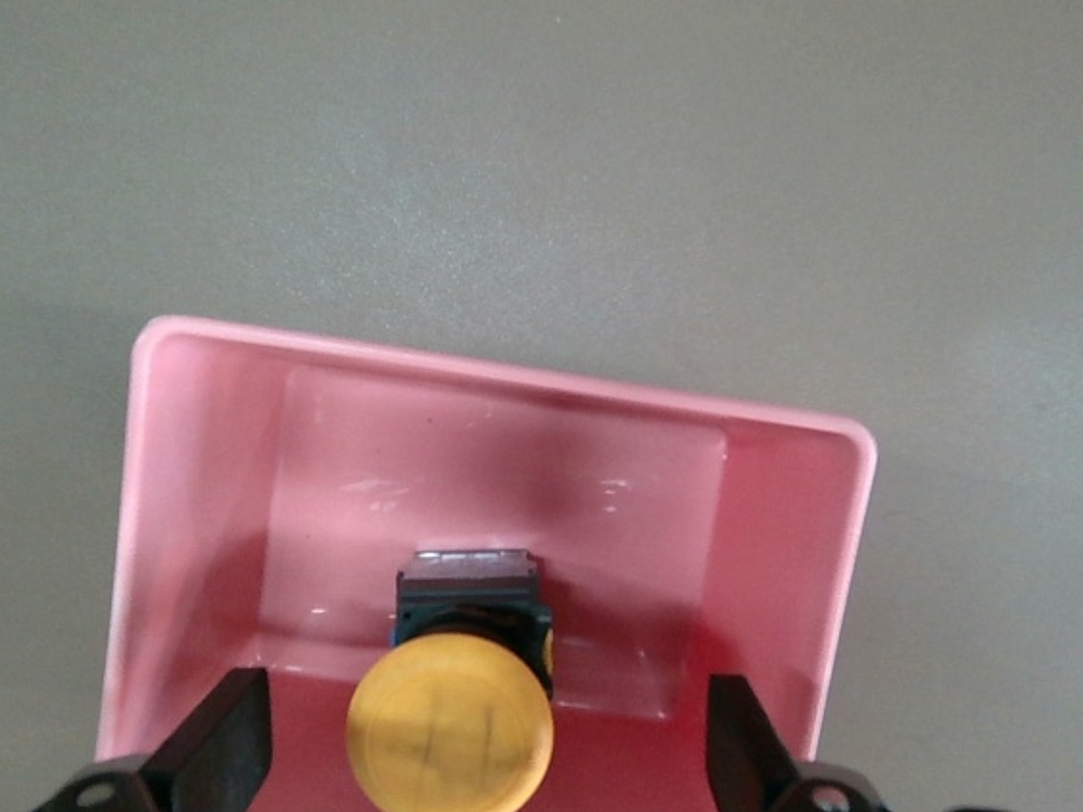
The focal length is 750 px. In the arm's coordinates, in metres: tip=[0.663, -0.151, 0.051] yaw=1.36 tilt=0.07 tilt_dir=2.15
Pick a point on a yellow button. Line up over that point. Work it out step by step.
Yellow button: pixel (450, 738)
Where the gripper would land: (495, 691)
Gap right in the image: about -0.008 m
Gap up in the image: about 0.002 m
Image right, in the arm's axes = (cos(yaw), sin(yaw)) = (cos(1.36), sin(1.36)) = (0.209, 0.978)
Image up, in the arm's axes = (-sin(yaw), cos(yaw)) = (-0.978, 0.209)
Move = gap right * image right + gap up * image up = -0.008 * (0.209, 0.978) + 0.002 * (-0.978, 0.209) = (-0.004, -0.007) m
Goal = tip + move = (0.663, -0.151) + (-0.004, -0.007) = (0.659, -0.158) m
Length of the move = sqrt((-0.004)^2 + (-0.007)^2) = 0.008 m
Lined up already (within 0.02 m)? 0.008 < 0.02, so yes
